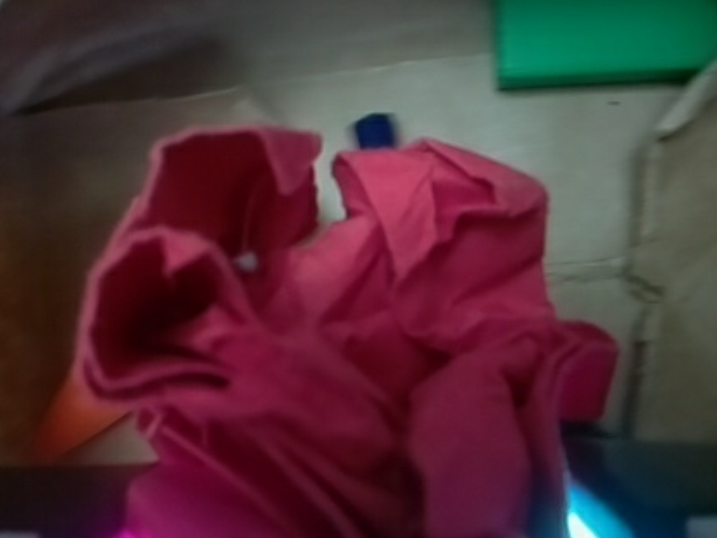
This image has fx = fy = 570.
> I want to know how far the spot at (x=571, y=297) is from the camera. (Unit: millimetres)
That's 164 millimeters.
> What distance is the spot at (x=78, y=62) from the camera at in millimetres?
It's about 165 millimeters away.
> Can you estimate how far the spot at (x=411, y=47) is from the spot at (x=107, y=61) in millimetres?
Just about 90 millimeters.
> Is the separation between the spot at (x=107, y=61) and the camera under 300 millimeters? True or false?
true
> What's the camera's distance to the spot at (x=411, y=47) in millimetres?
167 millimeters, roughly.
